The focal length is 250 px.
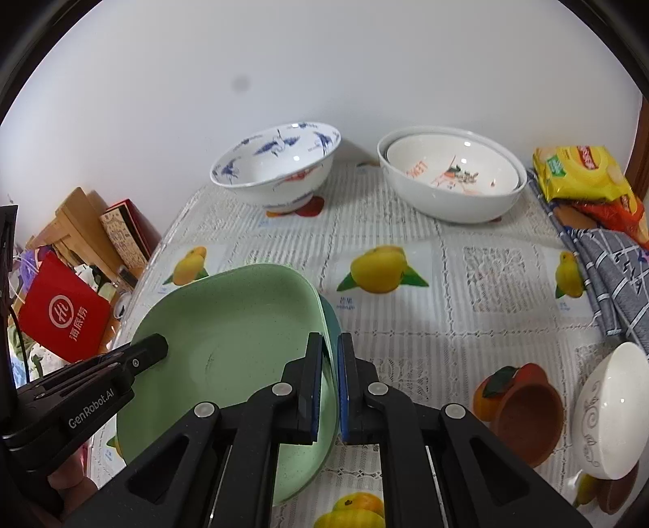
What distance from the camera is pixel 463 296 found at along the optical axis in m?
0.216

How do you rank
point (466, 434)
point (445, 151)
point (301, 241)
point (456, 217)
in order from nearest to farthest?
point (466, 434) < point (456, 217) < point (301, 241) < point (445, 151)

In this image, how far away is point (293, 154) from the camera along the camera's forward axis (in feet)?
1.198

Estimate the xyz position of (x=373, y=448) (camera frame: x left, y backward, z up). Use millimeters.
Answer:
(-33, -155, -129)

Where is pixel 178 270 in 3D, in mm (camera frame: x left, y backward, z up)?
(211, -304, 10)

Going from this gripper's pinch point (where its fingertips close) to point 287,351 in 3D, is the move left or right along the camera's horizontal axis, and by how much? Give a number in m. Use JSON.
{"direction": "left", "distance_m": 0.025}

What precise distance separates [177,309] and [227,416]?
11.9 cm

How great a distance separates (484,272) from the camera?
0.740 feet

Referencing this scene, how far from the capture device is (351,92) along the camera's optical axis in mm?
302

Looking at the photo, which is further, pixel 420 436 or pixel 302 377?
pixel 302 377

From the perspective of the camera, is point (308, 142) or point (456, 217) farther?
point (308, 142)

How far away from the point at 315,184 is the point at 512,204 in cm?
23.5

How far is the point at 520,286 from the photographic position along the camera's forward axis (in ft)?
0.688

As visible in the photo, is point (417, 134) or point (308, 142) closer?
point (417, 134)

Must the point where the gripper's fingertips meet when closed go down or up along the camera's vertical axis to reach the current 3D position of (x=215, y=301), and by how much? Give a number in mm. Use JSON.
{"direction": "up", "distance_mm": 20}

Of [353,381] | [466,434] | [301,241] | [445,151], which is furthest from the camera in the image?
[445,151]

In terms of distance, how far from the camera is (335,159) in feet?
1.291

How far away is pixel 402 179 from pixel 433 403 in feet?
0.703

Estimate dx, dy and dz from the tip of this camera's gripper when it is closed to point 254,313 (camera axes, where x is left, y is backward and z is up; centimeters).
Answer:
(4.9, -2.5, 1.3)

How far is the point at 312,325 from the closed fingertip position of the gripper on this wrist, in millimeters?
17

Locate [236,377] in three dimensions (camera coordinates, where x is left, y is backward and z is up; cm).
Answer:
(5.5, -13.3, -5.9)

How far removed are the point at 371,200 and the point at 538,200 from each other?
0.279 metres

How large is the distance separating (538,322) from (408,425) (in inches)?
8.79

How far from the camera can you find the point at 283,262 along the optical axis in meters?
0.278

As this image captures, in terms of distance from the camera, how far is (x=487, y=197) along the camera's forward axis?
7.91 inches

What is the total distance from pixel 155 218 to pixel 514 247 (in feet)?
2.532

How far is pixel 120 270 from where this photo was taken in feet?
1.493
